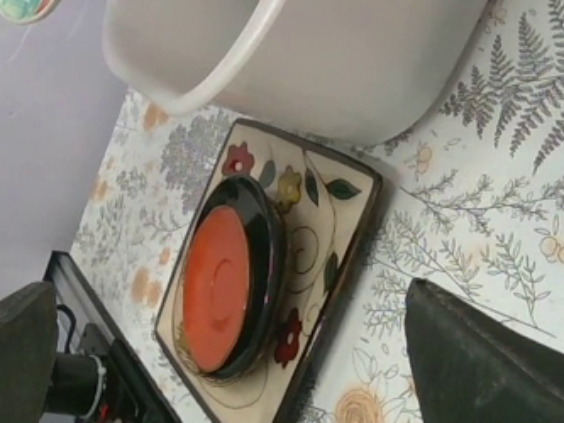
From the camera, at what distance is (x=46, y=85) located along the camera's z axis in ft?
2.875

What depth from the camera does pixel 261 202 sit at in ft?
1.480

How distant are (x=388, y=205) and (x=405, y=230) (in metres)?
0.024

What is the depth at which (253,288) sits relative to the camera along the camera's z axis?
1.446 ft

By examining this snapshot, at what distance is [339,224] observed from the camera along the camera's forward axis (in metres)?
0.440

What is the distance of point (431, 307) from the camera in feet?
0.434

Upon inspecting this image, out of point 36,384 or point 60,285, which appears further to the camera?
point 60,285

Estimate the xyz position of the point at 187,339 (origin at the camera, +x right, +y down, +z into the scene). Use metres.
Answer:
(-0.076, 0.101, 0.526)

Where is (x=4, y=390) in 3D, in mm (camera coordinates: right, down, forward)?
(-48, 31, 111)

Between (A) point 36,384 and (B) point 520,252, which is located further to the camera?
(B) point 520,252

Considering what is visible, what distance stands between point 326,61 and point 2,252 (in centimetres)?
72.1

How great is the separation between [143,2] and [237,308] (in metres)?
0.252

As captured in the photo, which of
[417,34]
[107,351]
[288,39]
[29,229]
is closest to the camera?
[288,39]

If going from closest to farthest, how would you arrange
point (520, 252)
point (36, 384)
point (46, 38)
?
point (36, 384), point (520, 252), point (46, 38)

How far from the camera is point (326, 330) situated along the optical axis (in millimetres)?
437

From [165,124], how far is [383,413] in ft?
1.532

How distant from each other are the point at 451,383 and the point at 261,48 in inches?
8.70

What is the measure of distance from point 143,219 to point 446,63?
439mm

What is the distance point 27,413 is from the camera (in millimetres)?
123

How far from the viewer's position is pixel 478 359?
0.347ft

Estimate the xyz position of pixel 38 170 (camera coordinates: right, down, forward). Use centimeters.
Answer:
(-34.0, -5.8, 90.4)

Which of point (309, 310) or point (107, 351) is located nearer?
point (309, 310)

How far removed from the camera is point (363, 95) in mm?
370
